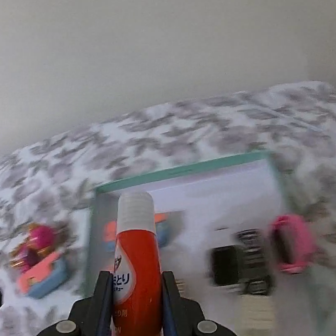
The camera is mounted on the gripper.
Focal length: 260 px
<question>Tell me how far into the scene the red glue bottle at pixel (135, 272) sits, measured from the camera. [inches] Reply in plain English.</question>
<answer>The range from the camera to the red glue bottle at pixel (135, 272) is 3.9 inches.</answer>
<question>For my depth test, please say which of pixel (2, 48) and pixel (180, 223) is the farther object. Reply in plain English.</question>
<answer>Comparing pixel (2, 48) with pixel (180, 223), the object at greater depth is pixel (2, 48).</answer>
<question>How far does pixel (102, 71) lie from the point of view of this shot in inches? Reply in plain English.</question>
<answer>From the viewpoint of this photo, pixel (102, 71) is 17.7 inches away.</answer>
